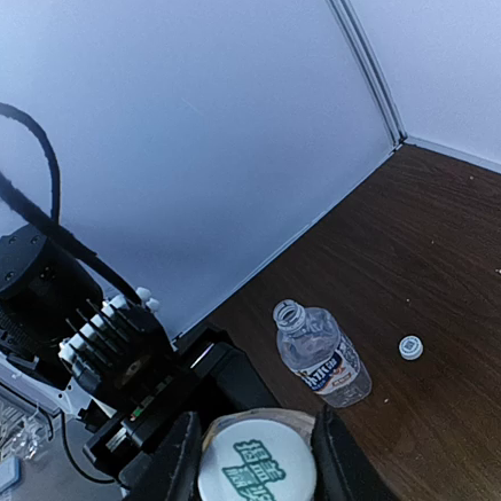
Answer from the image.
### Which way, right or left, is the wrong direction to pan the camera to centre the white cap seen at 412,349?
left

### Does the white cap seen at 412,349 sit sideways between the bottle seen at 315,349 and the image's right edge?
yes

